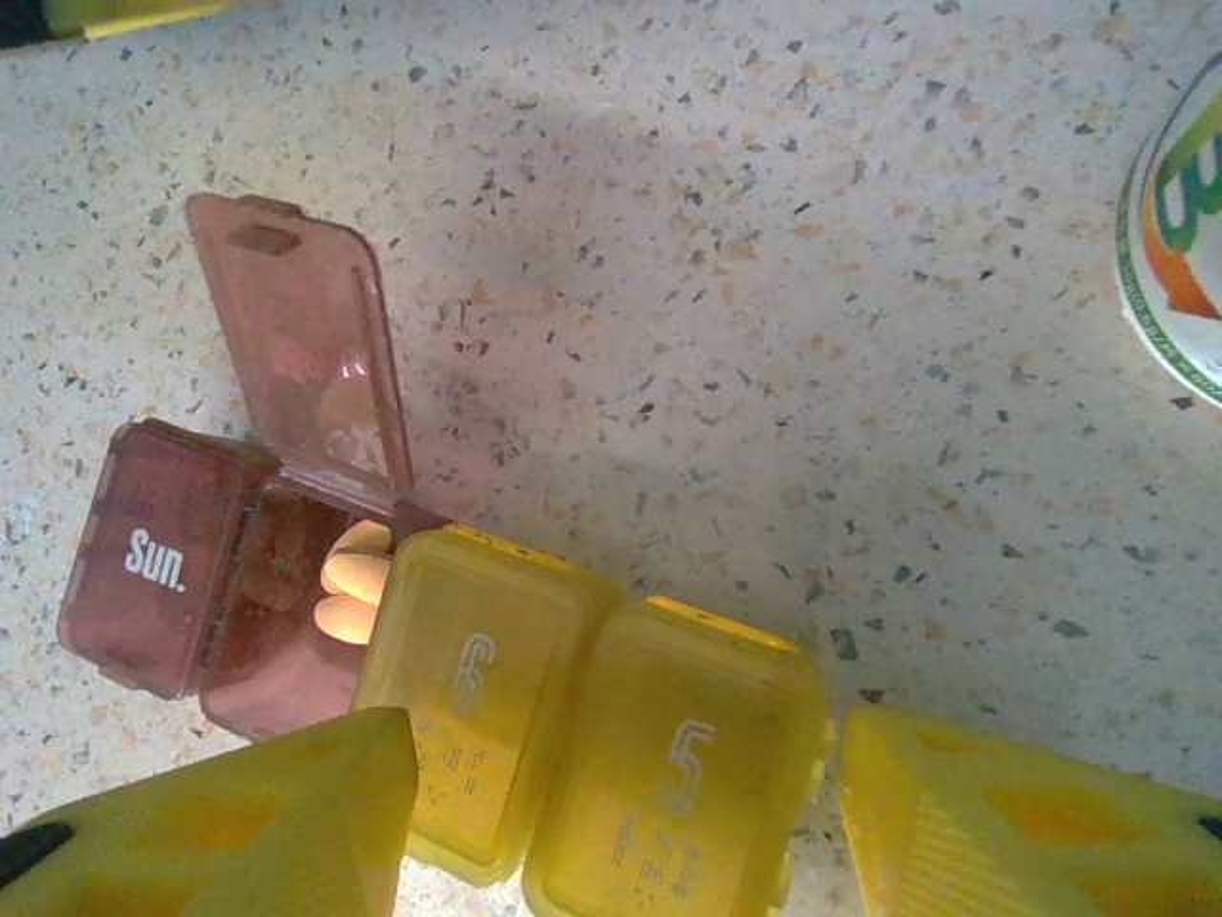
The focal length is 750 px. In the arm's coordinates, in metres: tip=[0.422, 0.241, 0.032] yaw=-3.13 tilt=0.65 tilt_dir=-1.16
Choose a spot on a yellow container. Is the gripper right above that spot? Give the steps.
Yellow container: at (485, 625)
Spot straight below the gripper: (624, 744)
Offset right in the image ~ -0.017 m
Offset up in the image ~ 0.015 m
Image right, in the arm's axes = (cos(yaw), sin(yaw)) = (cos(-3.13), sin(-3.13)) = (-1.000, -0.012)
Image up, in the arm's axes = (-sin(yaw), cos(yaw)) = (0.012, -1.000)
Move = offset right * image right + offset up * image up = -0.017 * (-1.000, -0.012) + 0.015 * (0.012, -1.000) = (0.017, -0.015) m
Goal = tip + move = (0.422, 0.241) + (0.017, -0.015) = (0.439, 0.226) m
Length of the move = sqrt(0.017**2 + (-0.015)**2) = 0.023 m
Lined up (within 0.02 m)? 0.023 >= 0.02, so no
